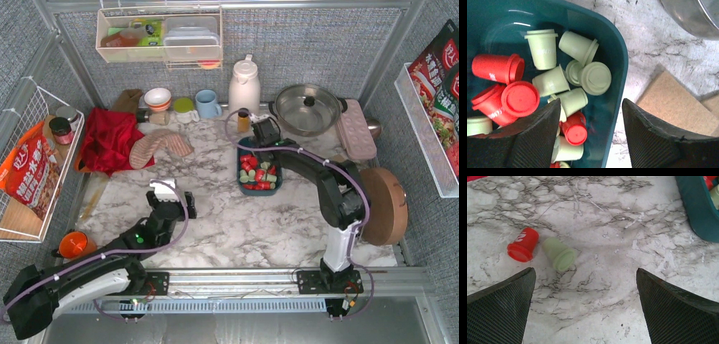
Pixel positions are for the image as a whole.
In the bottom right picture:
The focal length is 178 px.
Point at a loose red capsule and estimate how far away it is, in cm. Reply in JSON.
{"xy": [523, 245], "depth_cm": 23.4}
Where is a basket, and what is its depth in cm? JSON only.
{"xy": [696, 204], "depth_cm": 27.7}
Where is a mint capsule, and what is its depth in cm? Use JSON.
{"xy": [559, 254], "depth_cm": 23.2}
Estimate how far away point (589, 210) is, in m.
0.299
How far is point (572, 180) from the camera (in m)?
0.318
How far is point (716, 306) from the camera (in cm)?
7.4
